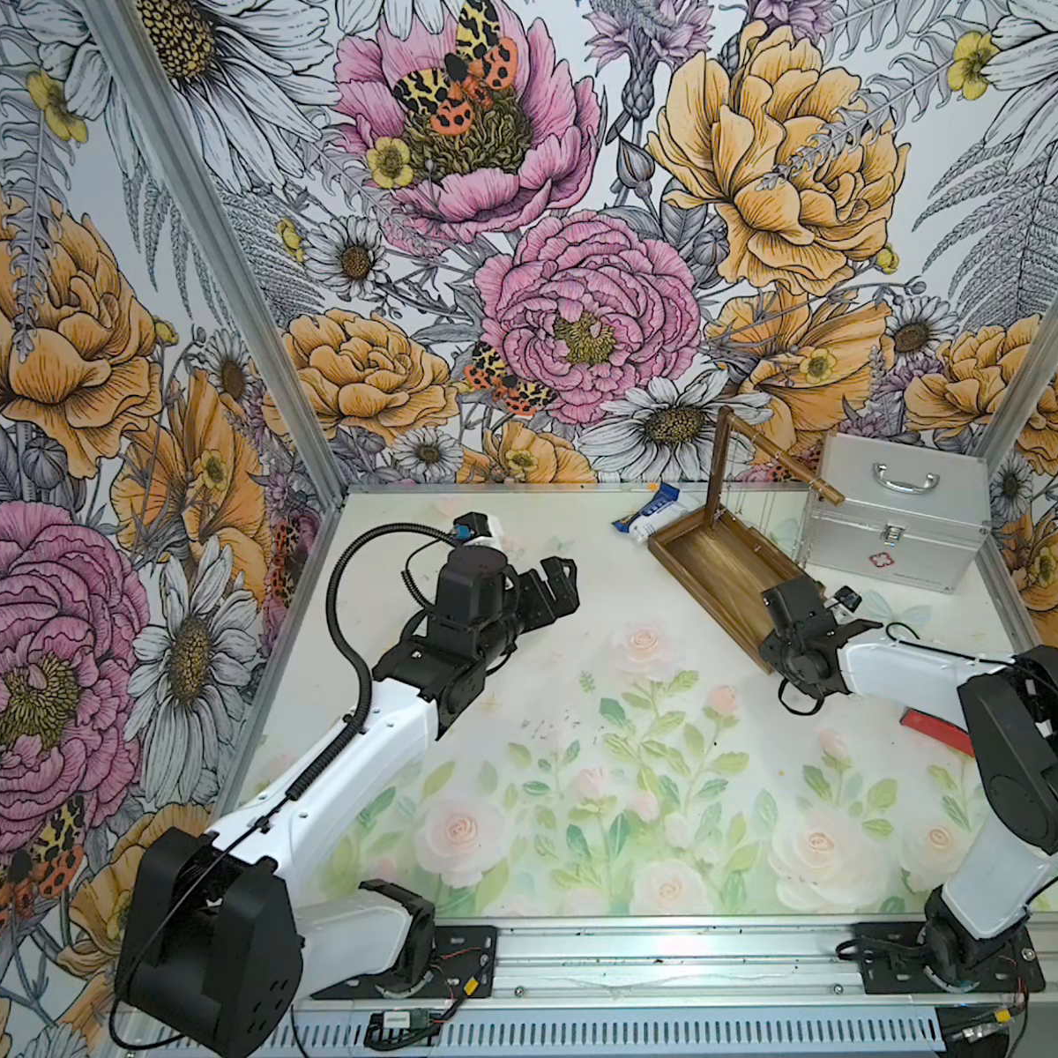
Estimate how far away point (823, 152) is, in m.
0.847
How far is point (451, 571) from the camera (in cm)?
61.1
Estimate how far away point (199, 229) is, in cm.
87.7
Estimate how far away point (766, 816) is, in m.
0.865
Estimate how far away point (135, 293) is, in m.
0.771
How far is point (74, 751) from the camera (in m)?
0.687
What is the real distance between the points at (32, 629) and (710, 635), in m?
0.812
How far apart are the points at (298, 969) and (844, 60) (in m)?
1.024
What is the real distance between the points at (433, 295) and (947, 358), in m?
0.807
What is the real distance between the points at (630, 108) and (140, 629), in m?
0.849
